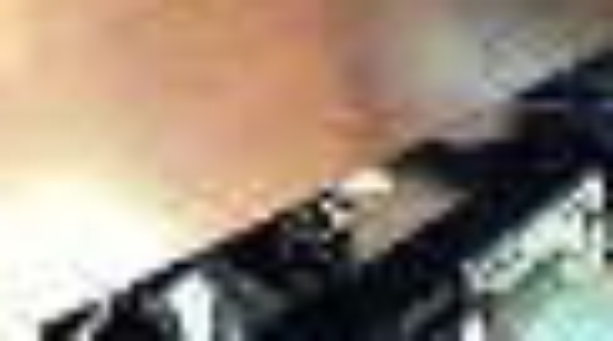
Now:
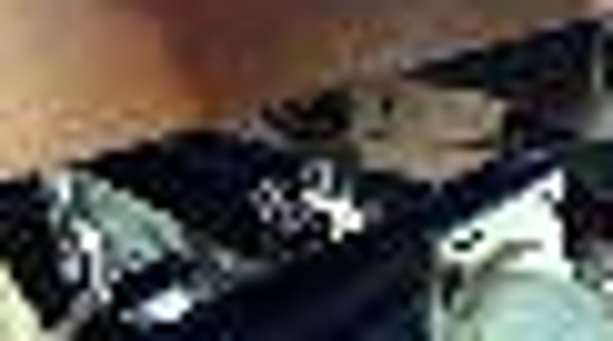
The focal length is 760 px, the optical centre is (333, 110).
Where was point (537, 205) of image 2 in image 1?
[571, 214]
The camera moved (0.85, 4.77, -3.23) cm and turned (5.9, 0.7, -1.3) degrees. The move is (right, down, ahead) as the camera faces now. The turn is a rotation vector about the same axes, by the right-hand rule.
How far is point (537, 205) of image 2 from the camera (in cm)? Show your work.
Same point in image 1: (571, 214)
Lens distortion: too large to triangulate
Estimated depth ~ 45.6 cm
